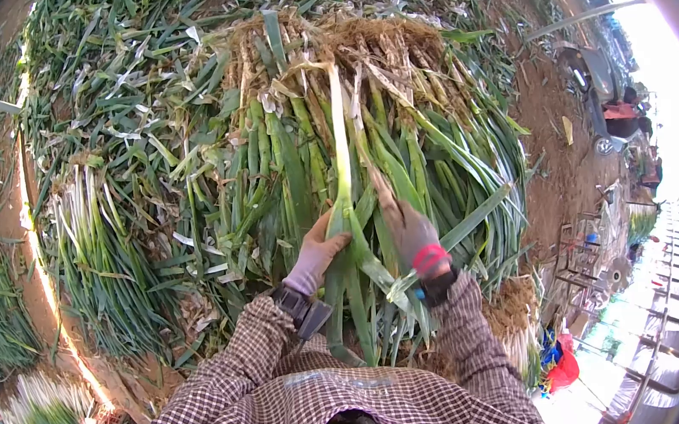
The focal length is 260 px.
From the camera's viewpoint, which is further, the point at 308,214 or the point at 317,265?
the point at 308,214

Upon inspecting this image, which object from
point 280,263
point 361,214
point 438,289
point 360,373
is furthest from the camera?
point 280,263

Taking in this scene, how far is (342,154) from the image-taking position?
1.637 feet

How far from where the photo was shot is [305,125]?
59.5 centimetres

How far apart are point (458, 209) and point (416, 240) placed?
31.2cm

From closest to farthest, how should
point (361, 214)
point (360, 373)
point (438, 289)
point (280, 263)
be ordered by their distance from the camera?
point (360, 373)
point (438, 289)
point (361, 214)
point (280, 263)

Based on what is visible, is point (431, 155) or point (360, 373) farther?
point (431, 155)

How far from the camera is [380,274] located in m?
0.469

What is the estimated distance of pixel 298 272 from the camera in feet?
1.325

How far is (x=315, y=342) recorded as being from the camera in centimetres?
53.0

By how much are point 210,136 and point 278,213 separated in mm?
449

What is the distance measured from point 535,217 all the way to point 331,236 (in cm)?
193.9

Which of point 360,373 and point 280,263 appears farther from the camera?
point 280,263

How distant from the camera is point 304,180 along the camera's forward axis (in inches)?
23.39

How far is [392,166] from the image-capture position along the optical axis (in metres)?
0.575

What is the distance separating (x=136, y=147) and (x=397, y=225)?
43.31 inches

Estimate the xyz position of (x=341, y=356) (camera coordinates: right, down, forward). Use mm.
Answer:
(7, 273, 438)

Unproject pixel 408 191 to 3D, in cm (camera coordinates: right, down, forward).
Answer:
(15.2, -4.7, 55.9)

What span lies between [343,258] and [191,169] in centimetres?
78.5

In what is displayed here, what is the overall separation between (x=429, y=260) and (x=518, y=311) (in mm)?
1379

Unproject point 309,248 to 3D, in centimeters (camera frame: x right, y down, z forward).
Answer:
(-5.1, 6.1, 43.1)

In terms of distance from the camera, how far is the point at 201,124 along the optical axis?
0.869m

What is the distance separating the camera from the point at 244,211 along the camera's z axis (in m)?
0.625
